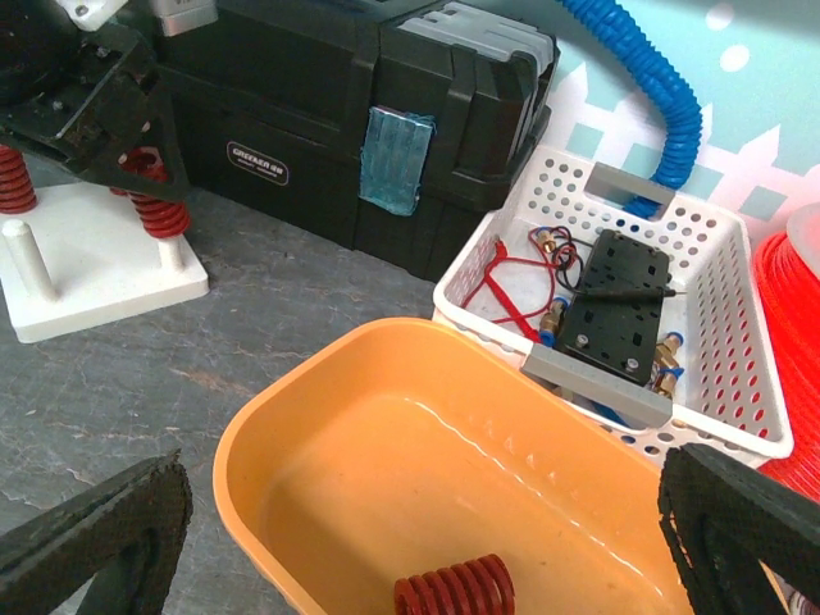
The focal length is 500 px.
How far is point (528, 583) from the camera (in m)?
0.26
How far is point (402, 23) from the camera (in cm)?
34.3
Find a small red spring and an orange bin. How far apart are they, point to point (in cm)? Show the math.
Small red spring: at (477, 586), depth ≈ 22.5 cm
Orange bin: at (402, 455), depth ≈ 29.8 cm
Difference across the image ≈ 5.1 cm
Depth difference = 29.8 - 22.5 = 7.3 cm
Distance = sqrt(difference across the image^2 + depth difference^2) = sqrt(5.1^2 + 7.3^2) = 8.9 cm
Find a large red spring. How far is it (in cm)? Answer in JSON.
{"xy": [167, 221], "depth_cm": 31.4}
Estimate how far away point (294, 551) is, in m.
0.25
